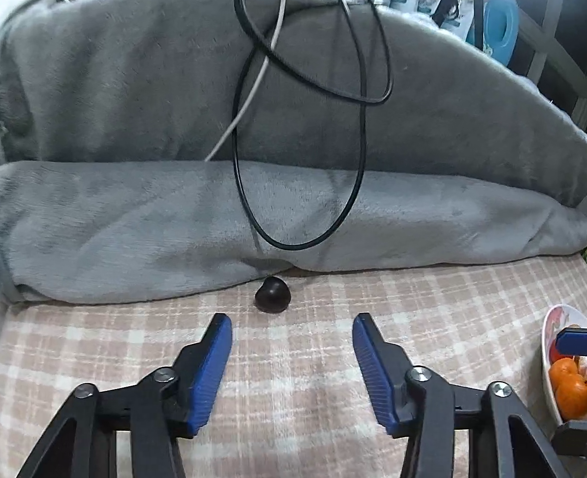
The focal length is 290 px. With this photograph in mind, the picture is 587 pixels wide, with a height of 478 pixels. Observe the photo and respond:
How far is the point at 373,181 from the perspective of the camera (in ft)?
0.690

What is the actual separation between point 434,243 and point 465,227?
0.038 meters

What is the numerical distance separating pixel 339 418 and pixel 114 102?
0.819 ft

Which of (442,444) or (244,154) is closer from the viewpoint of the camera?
(442,444)

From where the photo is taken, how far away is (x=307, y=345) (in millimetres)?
179

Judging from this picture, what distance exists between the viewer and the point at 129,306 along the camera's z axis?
0.174 meters

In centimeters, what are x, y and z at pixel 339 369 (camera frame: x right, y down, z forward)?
(3.0, 8.4, 17.0)

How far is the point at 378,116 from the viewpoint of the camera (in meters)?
0.196

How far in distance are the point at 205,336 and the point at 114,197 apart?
0.421 feet

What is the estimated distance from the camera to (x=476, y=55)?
0.540 ft

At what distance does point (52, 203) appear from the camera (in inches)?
5.68

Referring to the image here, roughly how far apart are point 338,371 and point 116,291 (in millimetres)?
159

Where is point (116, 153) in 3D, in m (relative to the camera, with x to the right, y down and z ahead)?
(-0.130, -0.064, 0.175)

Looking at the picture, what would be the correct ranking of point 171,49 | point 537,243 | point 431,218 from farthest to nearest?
point 537,243 > point 431,218 > point 171,49

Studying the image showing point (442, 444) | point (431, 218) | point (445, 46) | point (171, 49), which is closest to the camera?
point (442, 444)

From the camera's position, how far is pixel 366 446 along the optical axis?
13.3 centimetres

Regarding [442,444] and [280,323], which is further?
[280,323]

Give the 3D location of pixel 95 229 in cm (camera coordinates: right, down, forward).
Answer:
(-13.5, -0.7, 16.1)

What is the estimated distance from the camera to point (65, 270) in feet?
0.492

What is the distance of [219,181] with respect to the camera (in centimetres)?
18.6

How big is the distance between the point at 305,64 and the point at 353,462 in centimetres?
24.6

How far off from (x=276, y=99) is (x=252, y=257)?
110 mm

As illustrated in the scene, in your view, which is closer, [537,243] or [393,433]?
[393,433]
